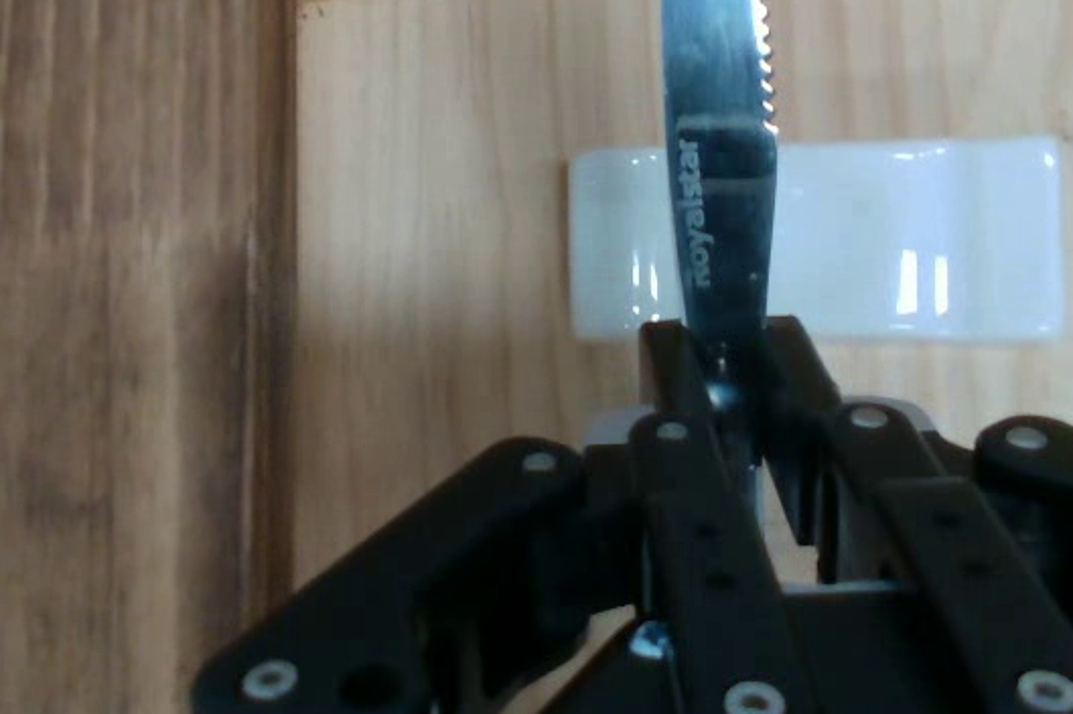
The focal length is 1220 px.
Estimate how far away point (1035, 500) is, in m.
0.138
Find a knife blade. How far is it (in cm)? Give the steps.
Location: (719, 102)
Opposite edges: (664, 59), (769, 56)
Span in the image = √((769 − 664)² + (59 − 56)²) = 105 px
Physical span ≈ 1.5 cm
Distance = focal length × physical span ÷ span in the image = 1220 × 1.5 ÷ 105 = 17.4 cm
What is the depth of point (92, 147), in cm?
19.9
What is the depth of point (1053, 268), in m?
0.250
